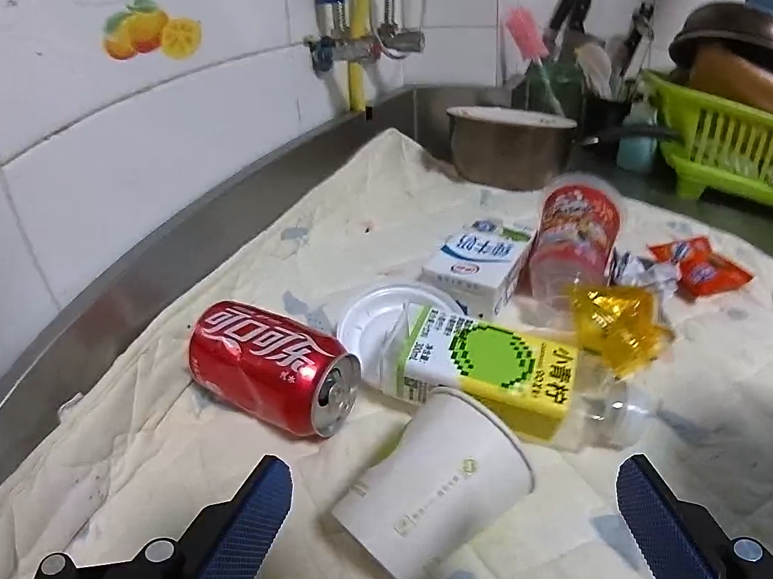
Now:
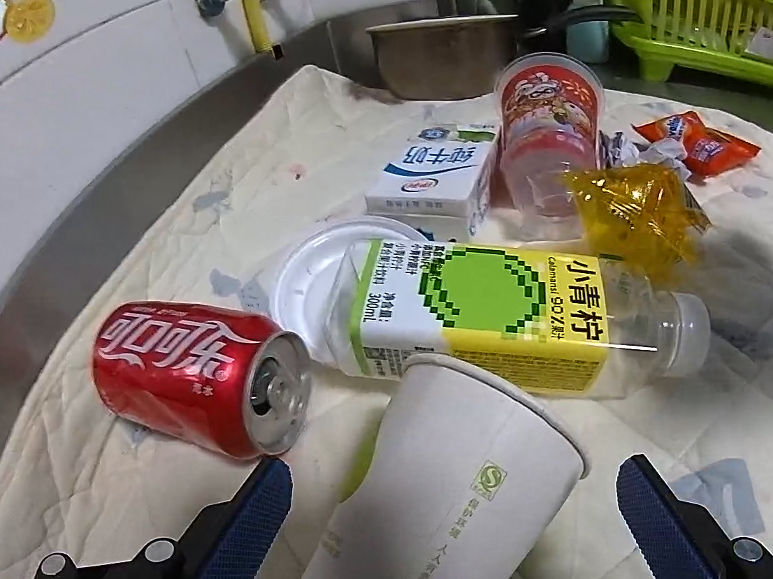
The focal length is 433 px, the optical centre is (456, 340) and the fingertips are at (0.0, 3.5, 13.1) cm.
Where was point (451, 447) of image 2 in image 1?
[449, 444]
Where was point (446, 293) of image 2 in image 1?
[467, 353]
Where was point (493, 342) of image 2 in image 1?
[491, 391]
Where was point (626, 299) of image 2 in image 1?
[596, 382]
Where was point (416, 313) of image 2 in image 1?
[444, 362]
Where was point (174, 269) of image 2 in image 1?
[256, 282]
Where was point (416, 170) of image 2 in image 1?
[464, 255]
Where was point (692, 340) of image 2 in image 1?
[636, 420]
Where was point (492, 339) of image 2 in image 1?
[490, 389]
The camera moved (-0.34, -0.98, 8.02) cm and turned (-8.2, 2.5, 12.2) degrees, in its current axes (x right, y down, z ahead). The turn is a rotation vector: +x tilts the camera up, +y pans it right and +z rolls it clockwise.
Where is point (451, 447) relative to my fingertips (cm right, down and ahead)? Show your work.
Match in image 1: (449, 444)
Lens distortion: small
With the camera's turn undone = (449, 444) rotated by (8.2, -2.5, -12.2) degrees = (446, 382)
Disparity in y = 382 − 447 = -65 px
Pixels from centre = 382 − 340 = 42 px
Depth = (focal length × move down − pixels from centre × move ahead) ÷ disparity = (433 × (-0.98) − 42 × 8.02) ÷ (-65) = (-424.34 − 336.84) ÷ (-65) = -761.18 ÷ (-65) = 11.7 cm
Right of the camera = (x − centre x) × depth ÷ focal length = (451 − 456) × 11.7 ÷ 433 = -0.1 cm
Down from the camera = (y − centre y) × depth ÷ focal length = (447 − 340) × 11.7 ÷ 433 = 2.9 cm
Offset = (right, down, depth) − fingertips = (-0.1, 2.9, 11.7) − (0.0, 3.5, 13.1) = (-0.1, -0.6, -1.4) cm
Is that point where the fingertips would close? yes
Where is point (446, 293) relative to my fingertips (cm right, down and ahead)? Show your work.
Match in image 1: (467, 353)
Lens distortion: small
With the camera's turn undone = (467, 353) rotated by (8.2, -2.5, -12.2) degrees = (444, 291)
Disparity in x = 444 − 446 = -2 px, too small to triangulate
Depth by eye ≈ 16.8 cm
Right of the camera = (x − centre x) × depth ÷ focal length = (446 − 456) × 16.8 ÷ 433 = -0.4 cm
Down from the camera = (y − centre y) × depth ÷ focal length = (293 − 340) × 16.8 ÷ 433 = -1.8 cm
Offset = (right, down, depth) − fingertips = (-0.4, -1.8, 16.8) − (0.0, 3.5, 13.1) = (-0.4, -5.3, 3.7) cm
Is that point where the fingertips would close? no
